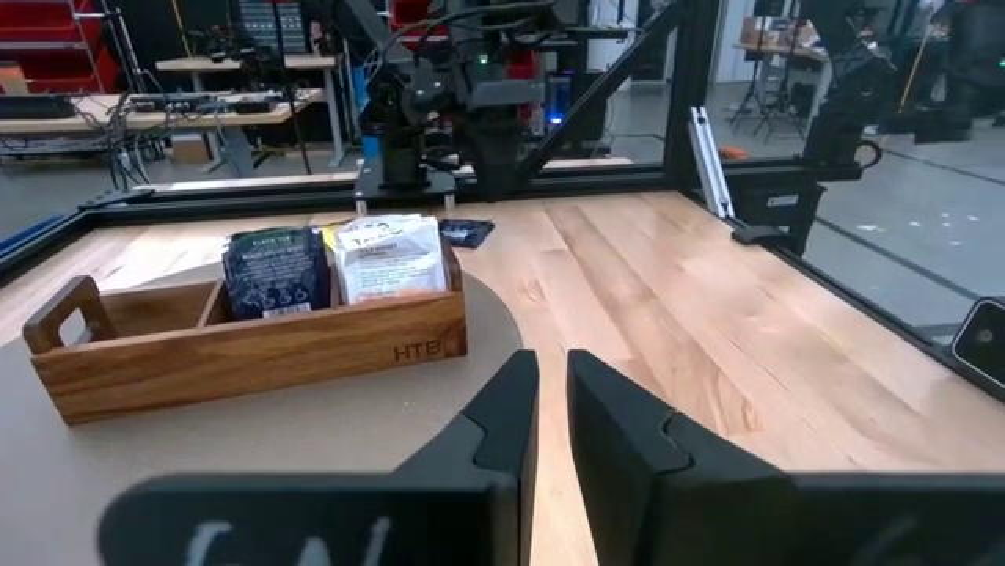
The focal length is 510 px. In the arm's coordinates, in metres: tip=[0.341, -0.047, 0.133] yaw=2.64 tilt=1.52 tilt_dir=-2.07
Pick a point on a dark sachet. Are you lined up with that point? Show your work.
Dark sachet: pixel (278, 271)
Spot straight below the gripper: below the picture
Gap right in the picture ≈ -0.167 m
Gap up in the picture ≈ 0.226 m
Picture right, in the arm's axes = (cos(yaw), sin(yaw)) = (cos(2.64), sin(2.64)) = (-0.877, 0.481)
Picture up, in the arm's axes = (-sin(yaw), cos(yaw)) = (-0.481, -0.877)
Move = gap right × picture right + gap up × picture up = -0.167 × (-0.877, 0.481) + 0.226 × (-0.481, -0.877) = (0.038, -0.279) m
New position = tip + move = (0.341, -0.047) + (0.038, -0.279) = (0.379, -0.326) m
Distance to move = √(0.038² + (-0.279)²) = 0.282 m
Lined up (within 0.02 m)? 0.282 ≥ 0.02, so no
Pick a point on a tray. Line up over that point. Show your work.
Tray: pixel (95, 362)
Spot straight below the gripper: below the picture
Gap right in the picture ≈ -0.243 m
Gap up in the picture ≈ 0.147 m
Picture right, in the arm's axes = (cos(yaw), sin(yaw)) = (cos(2.64), sin(2.64)) = (-0.877, 0.481)
Picture up, in the arm's axes = (-sin(yaw), cos(yaw)) = (-0.481, -0.877)
Move = gap right × picture right + gap up × picture up = -0.243 × (-0.877, 0.481) + 0.147 × (-0.481, -0.877) = (0.142, -0.246) m
New position = tip + move = (0.341, -0.047) + (0.142, -0.246) = (0.483, -0.293) m
Distance to move = √(0.142² + (-0.246)²) = 0.284 m
Already lined up (within 0.02 m)? 0.284 ≥ 0.02, so no
